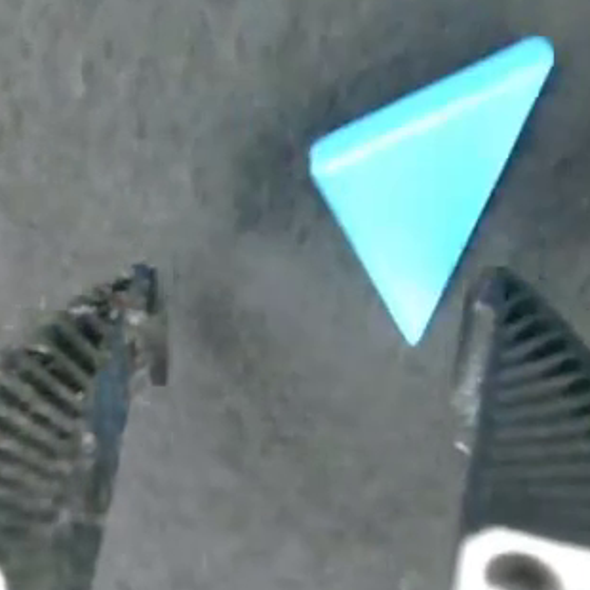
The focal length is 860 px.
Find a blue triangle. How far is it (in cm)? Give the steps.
Location: (432, 179)
Edges: (345, 125), (490, 196)
Size in the image = sqrt((490 - 345)**2 + (196 - 125)**2) = 161 px
Real size ~ 2.3 cm
Depth = focal length * real size / size in the image = 860 * 2.3 / 161 = 12.3 cm
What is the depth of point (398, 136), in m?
0.117
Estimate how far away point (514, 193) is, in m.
0.129
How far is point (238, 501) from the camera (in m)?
0.162
